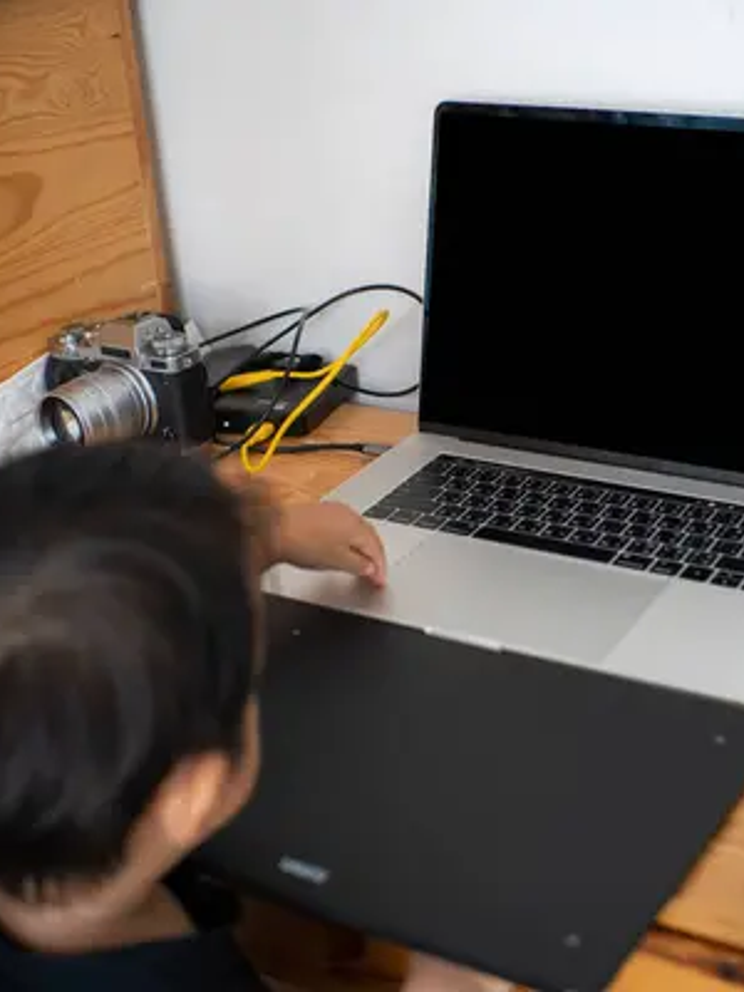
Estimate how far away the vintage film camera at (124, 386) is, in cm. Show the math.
Edges: (38, 405), (213, 404)
True span ≈ 14.0 cm
Apparent span = √((213 − 38)² + (405 − 404)²) = 175 px
Focal length ≈ 1440 px
Depth = focal length × true span / apparent span = 1440 × 14.0 / 175 = 115.2 cm
